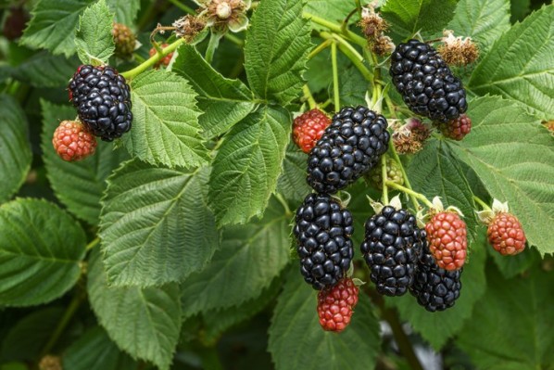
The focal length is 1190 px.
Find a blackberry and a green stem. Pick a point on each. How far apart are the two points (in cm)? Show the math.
Blackberry: at (323, 240), depth: about 34.4 cm
Green stem: at (335, 78), depth: about 37.3 cm
Gap in the image plane: about 5.0 cm
Depth gap = 37.3 - 34.4 = 2.9 cm
Distance = sqrt(gap in the image plane^2 + depth gap^2) = sqrt(5.0^2 + 2.9^2) = 5.8 cm
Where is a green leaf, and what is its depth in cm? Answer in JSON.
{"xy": [156, 224], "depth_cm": 41.0}
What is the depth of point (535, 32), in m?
0.404
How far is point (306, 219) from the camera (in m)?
0.347
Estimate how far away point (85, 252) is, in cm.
47.7
